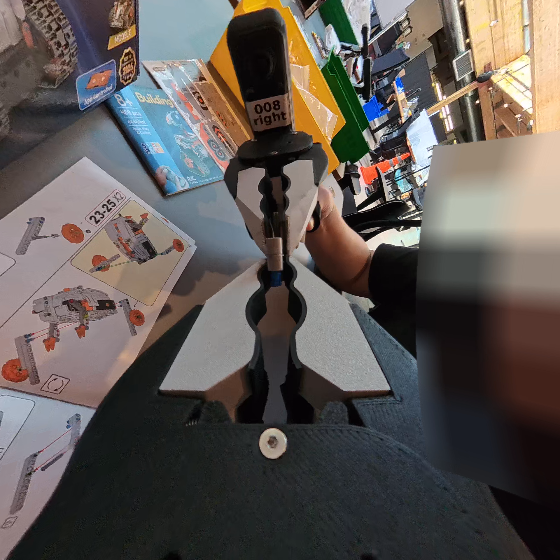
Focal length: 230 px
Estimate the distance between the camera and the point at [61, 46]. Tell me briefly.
Depth: 15.8 cm.

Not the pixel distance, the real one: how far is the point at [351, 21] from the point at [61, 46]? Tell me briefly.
~174.6 cm

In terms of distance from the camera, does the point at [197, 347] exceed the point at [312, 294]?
no

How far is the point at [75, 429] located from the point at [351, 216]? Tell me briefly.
Estimated: 120.6 cm.

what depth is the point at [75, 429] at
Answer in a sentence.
It's about 15.9 cm away.

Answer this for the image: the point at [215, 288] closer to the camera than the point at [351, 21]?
yes

